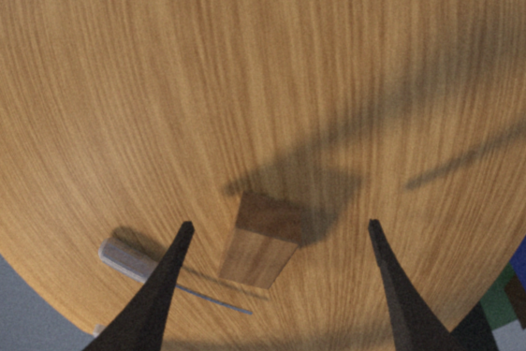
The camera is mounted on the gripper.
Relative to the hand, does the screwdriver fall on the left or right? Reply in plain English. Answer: left
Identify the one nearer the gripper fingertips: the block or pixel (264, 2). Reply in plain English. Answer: The nearer one: the block.
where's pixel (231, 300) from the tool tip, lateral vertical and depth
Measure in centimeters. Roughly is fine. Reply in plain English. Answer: That's 4 cm to the left, 10 cm down and 2 cm forward.
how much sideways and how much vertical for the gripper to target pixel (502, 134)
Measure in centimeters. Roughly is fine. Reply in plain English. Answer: That's 11 cm to the right and 4 cm up.
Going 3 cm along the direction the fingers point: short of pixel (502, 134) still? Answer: no
